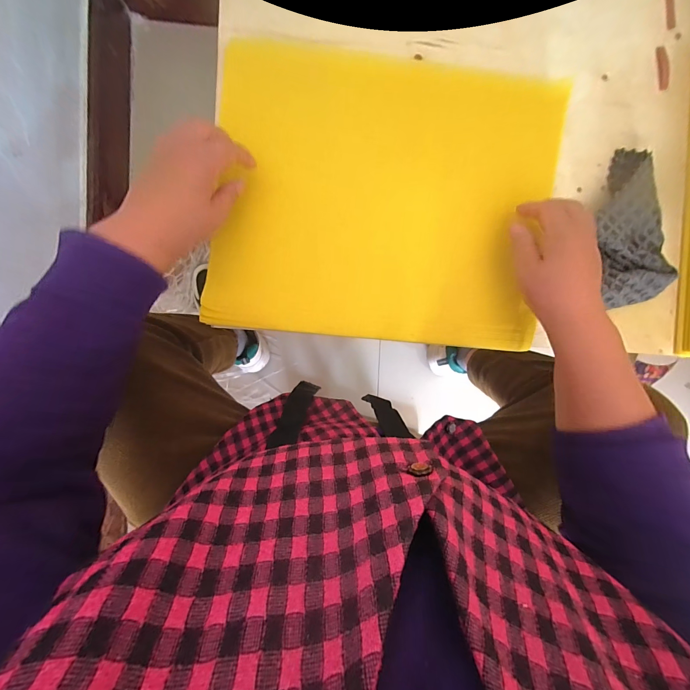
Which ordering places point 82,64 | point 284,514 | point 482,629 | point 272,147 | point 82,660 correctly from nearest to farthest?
point 82,660 < point 482,629 < point 284,514 < point 272,147 < point 82,64

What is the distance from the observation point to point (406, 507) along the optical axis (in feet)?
0.542

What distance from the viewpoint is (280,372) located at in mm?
781

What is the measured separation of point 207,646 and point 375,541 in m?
0.077

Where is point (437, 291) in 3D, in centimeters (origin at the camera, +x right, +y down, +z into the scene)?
(10.2, -5.9, 35.0)

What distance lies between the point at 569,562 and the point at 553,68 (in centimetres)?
49.1

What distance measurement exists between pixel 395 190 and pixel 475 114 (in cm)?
11.2

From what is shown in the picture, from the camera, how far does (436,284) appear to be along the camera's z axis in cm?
35.0

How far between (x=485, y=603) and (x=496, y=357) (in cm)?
47.5

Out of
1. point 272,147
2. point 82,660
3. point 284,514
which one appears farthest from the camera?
point 272,147

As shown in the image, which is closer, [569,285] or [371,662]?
[371,662]

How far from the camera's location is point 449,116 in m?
0.339

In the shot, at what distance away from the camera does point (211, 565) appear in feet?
0.493

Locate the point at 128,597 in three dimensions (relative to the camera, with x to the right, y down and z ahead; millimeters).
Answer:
(-84, 99, 125)

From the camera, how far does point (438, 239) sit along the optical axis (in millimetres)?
349

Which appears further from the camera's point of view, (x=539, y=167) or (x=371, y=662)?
(x=539, y=167)

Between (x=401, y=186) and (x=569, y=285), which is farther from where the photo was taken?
(x=401, y=186)

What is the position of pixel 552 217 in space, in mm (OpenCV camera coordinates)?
(190, -117, 290)

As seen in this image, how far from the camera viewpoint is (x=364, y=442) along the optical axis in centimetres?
23.0

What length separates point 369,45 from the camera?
350 millimetres

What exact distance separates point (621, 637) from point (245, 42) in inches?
21.11

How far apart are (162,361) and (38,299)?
14.3 cm

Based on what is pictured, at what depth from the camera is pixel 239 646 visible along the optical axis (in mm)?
121
